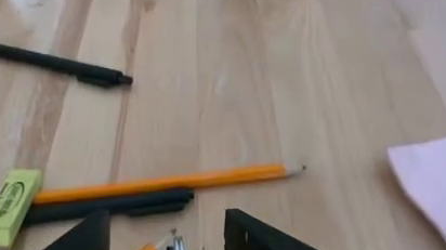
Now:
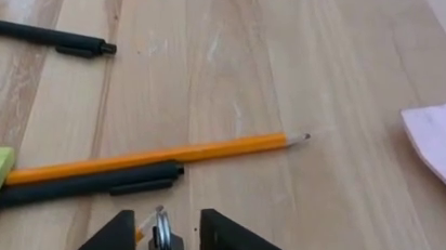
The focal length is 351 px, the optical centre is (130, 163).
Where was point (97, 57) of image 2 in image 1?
[115, 87]
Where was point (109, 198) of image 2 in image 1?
[128, 219]
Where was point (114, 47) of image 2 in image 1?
[130, 78]
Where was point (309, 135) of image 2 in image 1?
[305, 167]
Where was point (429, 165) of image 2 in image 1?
[411, 197]
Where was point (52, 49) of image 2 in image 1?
[73, 77]
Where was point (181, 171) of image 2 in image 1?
[191, 196]
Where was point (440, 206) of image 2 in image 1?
[419, 234]
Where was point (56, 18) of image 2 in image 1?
[77, 49]
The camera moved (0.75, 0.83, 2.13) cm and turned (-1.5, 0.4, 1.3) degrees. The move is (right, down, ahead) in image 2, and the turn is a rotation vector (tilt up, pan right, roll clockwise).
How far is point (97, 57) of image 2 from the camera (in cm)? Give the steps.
In image 1: (115, 87)
Lens distortion: small
Without the rotation = (115, 87) rotated by (1.5, -0.4, -1.3) degrees = (111, 78)
Parallax in y = 78 − 57 = 21 px
Pixels from centre = 78 − 163 = -85 px
Depth = (focal length × move down − pixels from centre × move ahead) / parallax = (351 × 0.83 − (-85) × 2.13) / 21 = (291.33 − (-181.05)) / 21 = 472.38 / 21 = 22.5 cm
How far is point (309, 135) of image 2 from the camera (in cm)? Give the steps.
In image 1: (305, 167)
Lens distortion: small
Without the rotation = (305, 167) rotated by (1.5, -0.4, -1.3) degrees = (302, 154)
Parallax in y = 154 − 135 = 19 px
Pixels from centre = 154 − 163 = -9 px
Depth = (focal length × move down − pixels from centre × move ahead) / parallax = (351 × 0.83 − (-9) × 2.13) / 19 = (291.33 − (-19.17)) / 19 = 310.5 / 19 = 16.3 cm
